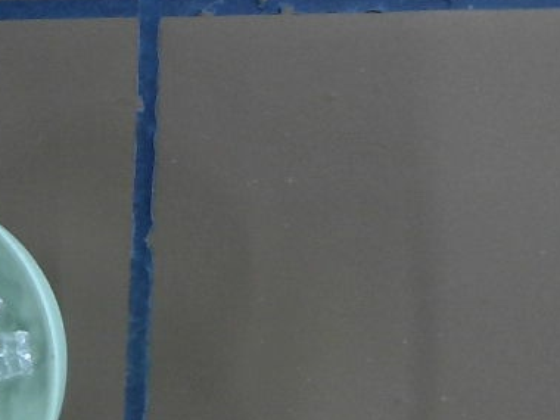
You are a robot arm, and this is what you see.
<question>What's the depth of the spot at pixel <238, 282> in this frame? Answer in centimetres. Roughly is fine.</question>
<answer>29 centimetres.</answer>
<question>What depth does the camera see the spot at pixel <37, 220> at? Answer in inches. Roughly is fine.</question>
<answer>12 inches.</answer>
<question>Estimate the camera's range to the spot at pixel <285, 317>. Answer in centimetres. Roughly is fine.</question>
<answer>29 centimetres.</answer>
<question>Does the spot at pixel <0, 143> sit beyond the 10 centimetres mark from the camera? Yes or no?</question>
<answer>Yes.</answer>
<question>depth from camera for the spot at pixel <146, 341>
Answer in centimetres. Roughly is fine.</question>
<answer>29 centimetres.</answer>
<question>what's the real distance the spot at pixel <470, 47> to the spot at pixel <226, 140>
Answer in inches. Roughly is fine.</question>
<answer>4 inches.</answer>
